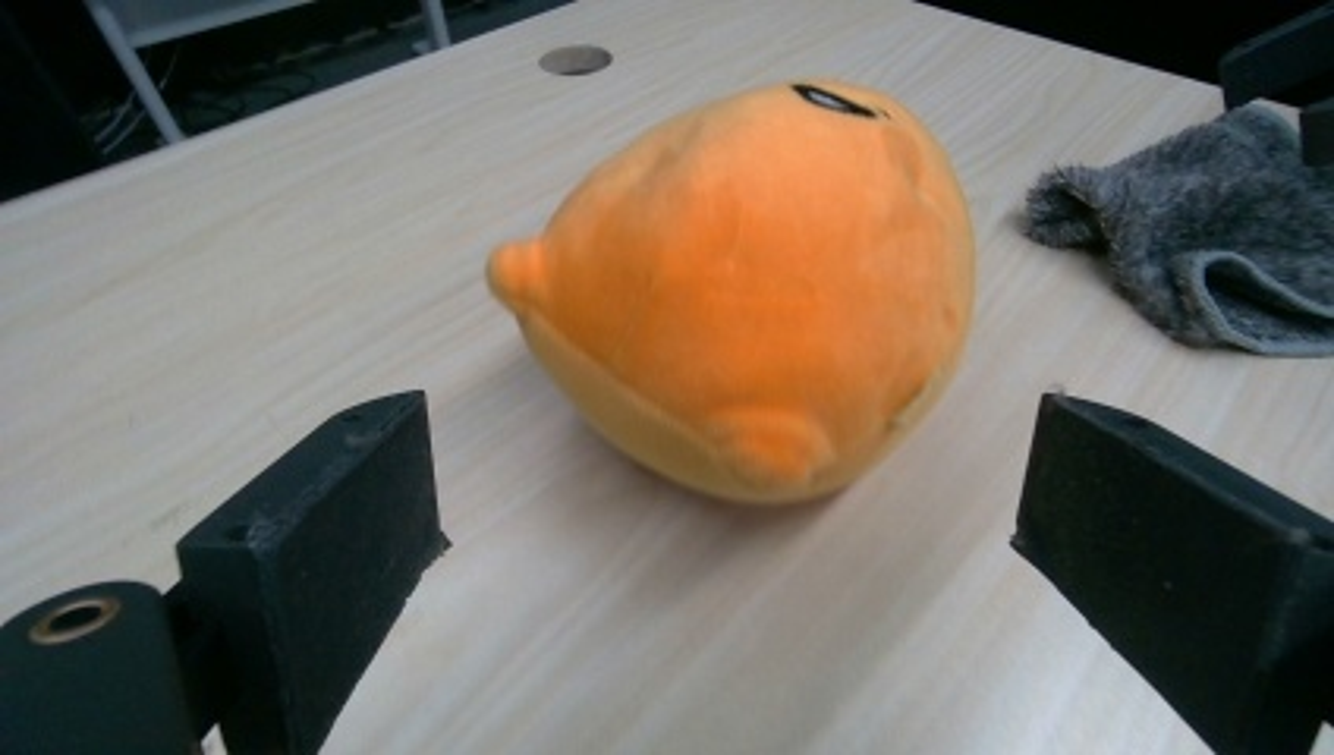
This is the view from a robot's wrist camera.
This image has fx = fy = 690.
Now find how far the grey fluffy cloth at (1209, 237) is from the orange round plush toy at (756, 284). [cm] roughly 25.0 centimeters
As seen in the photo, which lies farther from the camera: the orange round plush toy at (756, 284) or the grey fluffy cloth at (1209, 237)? the grey fluffy cloth
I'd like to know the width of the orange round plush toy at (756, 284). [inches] roughly 4.9 inches
